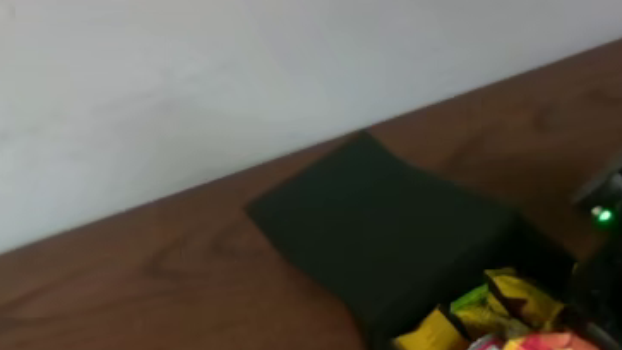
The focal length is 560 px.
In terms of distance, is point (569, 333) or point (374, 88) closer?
point (569, 333)

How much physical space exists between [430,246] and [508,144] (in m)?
0.234

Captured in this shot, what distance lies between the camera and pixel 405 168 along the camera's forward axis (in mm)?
713

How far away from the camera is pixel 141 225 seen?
712mm

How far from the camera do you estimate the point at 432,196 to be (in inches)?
25.73

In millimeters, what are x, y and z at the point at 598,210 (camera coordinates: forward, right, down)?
(324, 155, 19)

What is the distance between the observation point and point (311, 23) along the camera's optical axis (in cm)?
67.4

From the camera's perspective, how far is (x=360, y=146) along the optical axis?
77.0 centimetres

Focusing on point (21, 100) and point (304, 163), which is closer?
point (21, 100)

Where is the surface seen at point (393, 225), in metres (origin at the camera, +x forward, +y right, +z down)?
(0.632, 0.088, 0.056)

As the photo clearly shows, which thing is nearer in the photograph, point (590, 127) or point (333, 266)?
point (333, 266)

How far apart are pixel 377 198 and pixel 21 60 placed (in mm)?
434

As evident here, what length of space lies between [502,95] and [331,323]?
1.350 ft

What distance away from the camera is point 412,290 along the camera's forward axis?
0.552m

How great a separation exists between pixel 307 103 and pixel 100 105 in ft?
0.878

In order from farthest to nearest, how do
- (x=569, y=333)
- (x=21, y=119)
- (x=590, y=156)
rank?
1. (x=590, y=156)
2. (x=21, y=119)
3. (x=569, y=333)

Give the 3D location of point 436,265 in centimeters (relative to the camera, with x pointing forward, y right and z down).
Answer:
(56.8, 12.1, 8.9)

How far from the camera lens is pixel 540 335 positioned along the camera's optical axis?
48.8cm

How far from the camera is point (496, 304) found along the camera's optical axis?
575 mm

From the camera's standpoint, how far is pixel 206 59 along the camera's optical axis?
2.143 ft

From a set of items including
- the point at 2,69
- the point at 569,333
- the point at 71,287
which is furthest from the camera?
the point at 71,287

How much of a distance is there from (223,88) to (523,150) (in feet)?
1.269

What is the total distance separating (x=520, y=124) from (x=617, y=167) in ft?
1.550
